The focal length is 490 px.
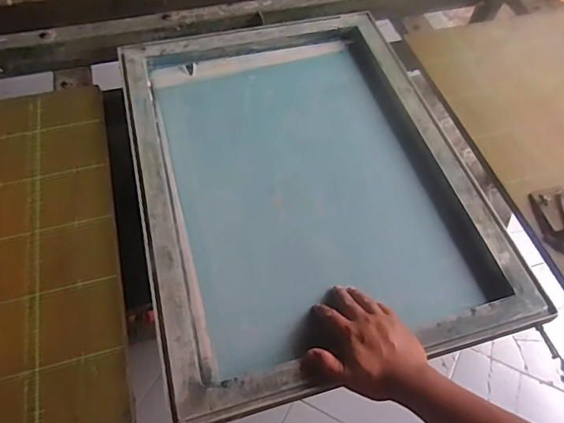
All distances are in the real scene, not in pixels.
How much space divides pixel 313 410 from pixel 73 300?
101.1cm

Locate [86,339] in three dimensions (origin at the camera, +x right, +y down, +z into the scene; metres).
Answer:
(-0.234, 0.155, 0.601)

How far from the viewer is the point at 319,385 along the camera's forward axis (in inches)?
20.74

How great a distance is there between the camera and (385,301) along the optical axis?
2.016ft

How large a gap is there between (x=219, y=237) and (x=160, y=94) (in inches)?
12.06

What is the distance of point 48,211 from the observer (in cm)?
71.6

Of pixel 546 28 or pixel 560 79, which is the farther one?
pixel 546 28

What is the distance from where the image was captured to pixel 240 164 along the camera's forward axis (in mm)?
757

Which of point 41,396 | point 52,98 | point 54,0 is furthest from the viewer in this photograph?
point 54,0

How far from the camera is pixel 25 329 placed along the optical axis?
0.613m

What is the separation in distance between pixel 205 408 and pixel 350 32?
2.350 ft

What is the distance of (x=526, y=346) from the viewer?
4.971 feet

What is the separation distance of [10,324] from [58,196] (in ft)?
0.651

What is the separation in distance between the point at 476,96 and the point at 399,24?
0.885ft

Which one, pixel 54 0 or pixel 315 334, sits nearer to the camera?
pixel 315 334

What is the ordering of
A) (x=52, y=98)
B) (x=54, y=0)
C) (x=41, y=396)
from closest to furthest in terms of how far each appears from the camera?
1. (x=41, y=396)
2. (x=52, y=98)
3. (x=54, y=0)

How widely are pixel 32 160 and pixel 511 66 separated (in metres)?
0.849

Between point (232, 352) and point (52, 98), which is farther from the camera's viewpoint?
point (52, 98)

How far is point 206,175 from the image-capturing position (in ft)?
2.451

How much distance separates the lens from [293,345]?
1.934 feet

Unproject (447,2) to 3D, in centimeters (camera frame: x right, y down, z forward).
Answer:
(35.0, -44.1, 102.6)

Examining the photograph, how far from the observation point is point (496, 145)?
2.520 ft

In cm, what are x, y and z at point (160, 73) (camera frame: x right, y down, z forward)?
(-20.9, -24.0, 88.1)
